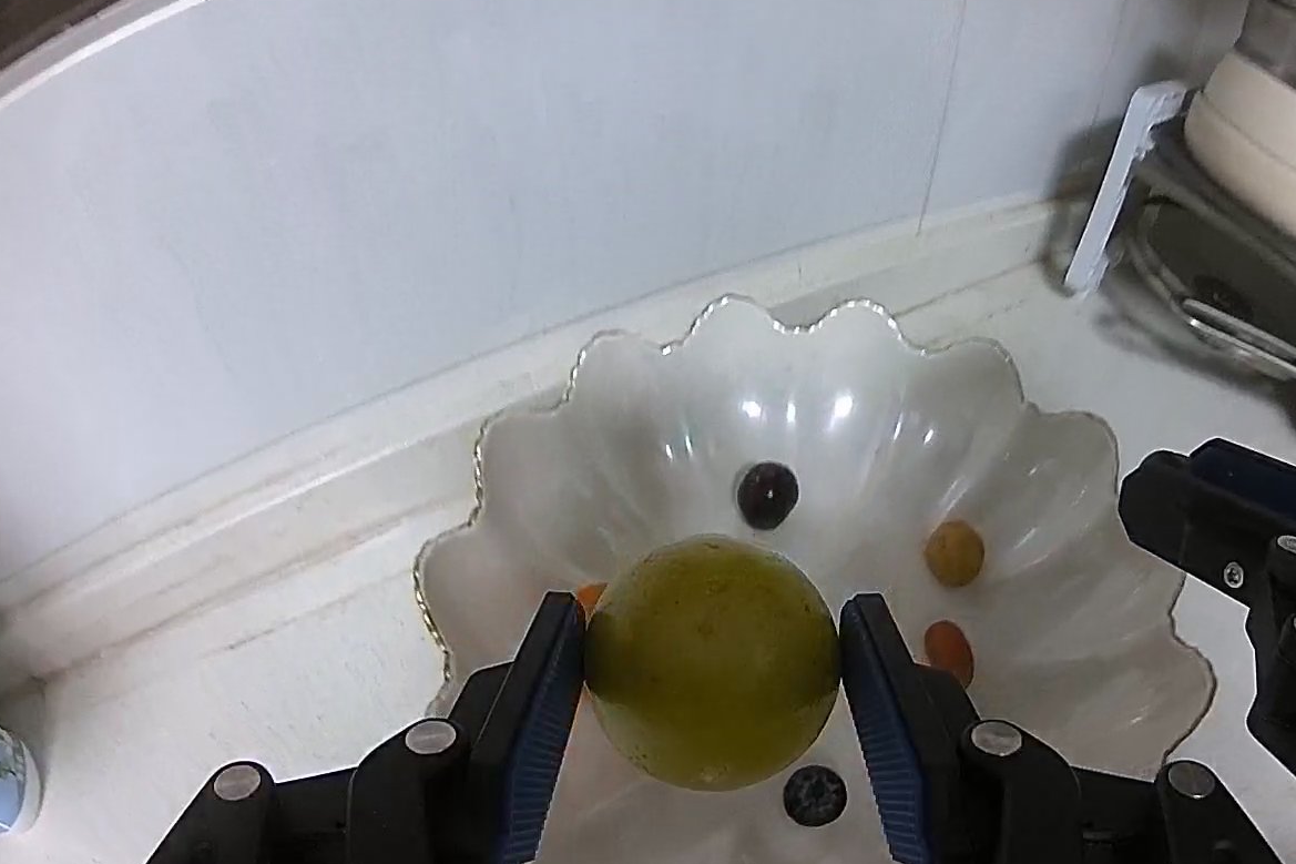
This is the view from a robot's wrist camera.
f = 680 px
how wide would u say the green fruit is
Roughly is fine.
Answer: About 4 centimetres across.
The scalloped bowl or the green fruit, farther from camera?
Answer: The scalloped bowl, it's more distant.
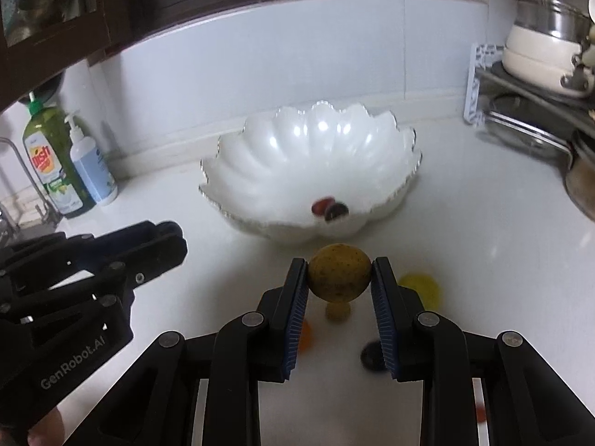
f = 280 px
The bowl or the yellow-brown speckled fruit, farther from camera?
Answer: The bowl, it's more distant.
